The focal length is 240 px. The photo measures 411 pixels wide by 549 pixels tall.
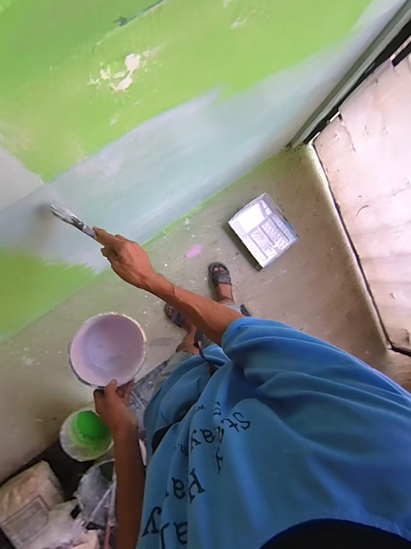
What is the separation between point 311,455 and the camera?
0.608 feet

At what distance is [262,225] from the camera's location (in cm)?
143.1

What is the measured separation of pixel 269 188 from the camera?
147.5 cm

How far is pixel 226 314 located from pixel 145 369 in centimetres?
112.8

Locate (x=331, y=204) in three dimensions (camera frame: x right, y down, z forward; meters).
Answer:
(0.778, -0.432, 1.496)

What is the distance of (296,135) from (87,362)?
1.510 metres

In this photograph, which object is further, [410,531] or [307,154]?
[307,154]

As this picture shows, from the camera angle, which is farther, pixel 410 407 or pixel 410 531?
pixel 410 407

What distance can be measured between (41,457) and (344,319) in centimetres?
188.6

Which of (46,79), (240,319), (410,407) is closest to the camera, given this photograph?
(410,407)

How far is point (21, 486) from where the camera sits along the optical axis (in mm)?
1192

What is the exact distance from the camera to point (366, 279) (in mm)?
1441

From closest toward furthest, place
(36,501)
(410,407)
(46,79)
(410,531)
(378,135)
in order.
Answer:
(410,531) → (410,407) → (46,79) → (378,135) → (36,501)

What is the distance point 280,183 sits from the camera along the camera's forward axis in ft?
4.841

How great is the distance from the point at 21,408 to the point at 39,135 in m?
1.562

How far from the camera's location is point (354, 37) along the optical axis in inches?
31.52

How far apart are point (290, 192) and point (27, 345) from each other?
1.744 meters

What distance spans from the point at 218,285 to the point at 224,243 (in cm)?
25.7

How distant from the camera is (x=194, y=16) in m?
0.323

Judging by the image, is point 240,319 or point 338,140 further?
point 338,140

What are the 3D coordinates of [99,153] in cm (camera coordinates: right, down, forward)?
(-19.9, -22.6, 45.3)

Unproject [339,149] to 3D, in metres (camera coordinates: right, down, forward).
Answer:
(0.710, -0.662, 1.280)

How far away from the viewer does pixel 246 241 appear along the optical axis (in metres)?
1.420
